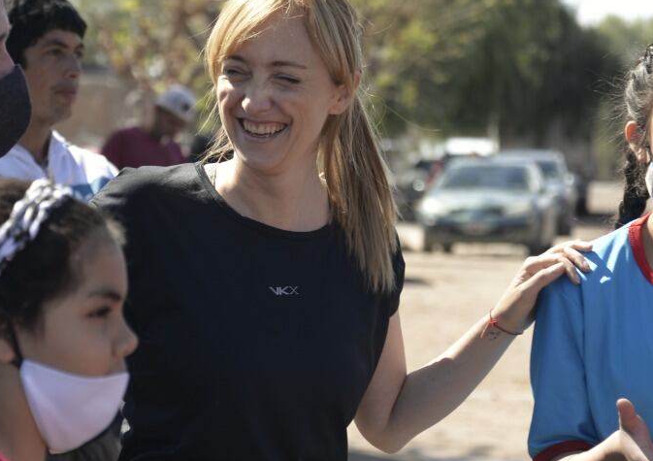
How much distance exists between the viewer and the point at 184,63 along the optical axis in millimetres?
26490

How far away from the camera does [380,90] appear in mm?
34977

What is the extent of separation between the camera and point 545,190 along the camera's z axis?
2821 centimetres

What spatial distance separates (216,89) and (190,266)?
466 mm

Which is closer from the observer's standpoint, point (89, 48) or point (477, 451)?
point (477, 451)

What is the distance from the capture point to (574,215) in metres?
43.6

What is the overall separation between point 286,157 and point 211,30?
16.9 inches

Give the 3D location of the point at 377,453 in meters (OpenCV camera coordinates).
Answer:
(0.36, 1.56, 10.94)

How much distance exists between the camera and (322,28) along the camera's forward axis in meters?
3.48

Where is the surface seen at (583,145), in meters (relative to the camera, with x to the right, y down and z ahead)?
(11.64, -3.86, 71.40)

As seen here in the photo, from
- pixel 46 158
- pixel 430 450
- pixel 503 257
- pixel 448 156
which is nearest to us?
pixel 46 158

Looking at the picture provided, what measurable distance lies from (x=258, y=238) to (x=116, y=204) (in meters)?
0.31

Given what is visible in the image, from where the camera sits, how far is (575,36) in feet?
195

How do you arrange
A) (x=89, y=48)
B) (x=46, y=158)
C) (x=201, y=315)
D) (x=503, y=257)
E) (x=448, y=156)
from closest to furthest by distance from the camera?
(x=201, y=315), (x=46, y=158), (x=503, y=257), (x=89, y=48), (x=448, y=156)

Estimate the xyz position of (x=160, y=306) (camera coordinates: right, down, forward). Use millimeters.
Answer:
(-346, 158, 3266)

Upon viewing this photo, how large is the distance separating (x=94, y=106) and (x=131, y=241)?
31.9m

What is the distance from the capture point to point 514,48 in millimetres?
50593

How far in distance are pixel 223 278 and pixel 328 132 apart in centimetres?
54

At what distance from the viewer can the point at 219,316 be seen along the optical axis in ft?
10.6

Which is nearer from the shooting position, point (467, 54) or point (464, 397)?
point (464, 397)

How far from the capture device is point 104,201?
3.39 m

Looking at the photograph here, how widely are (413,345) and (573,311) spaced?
12.3 meters

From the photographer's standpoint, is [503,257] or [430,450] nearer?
[430,450]
